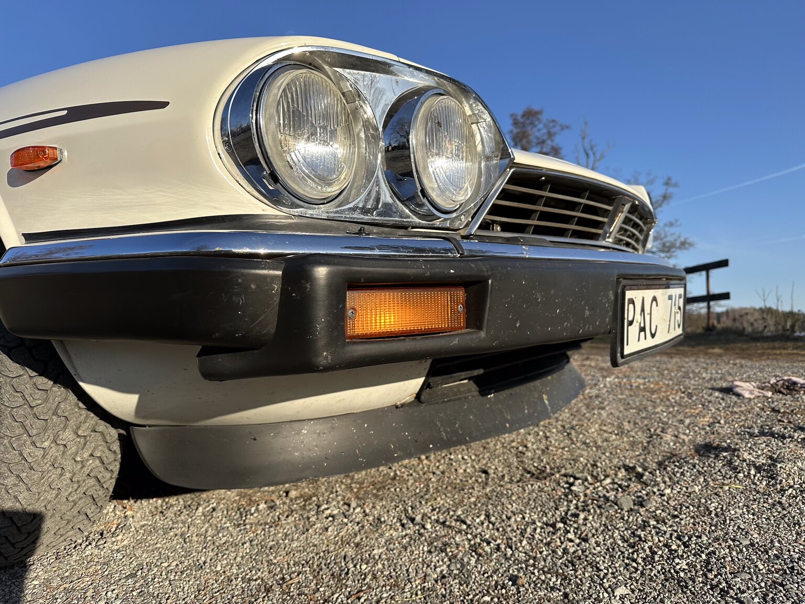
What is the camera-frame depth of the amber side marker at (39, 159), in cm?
73.5
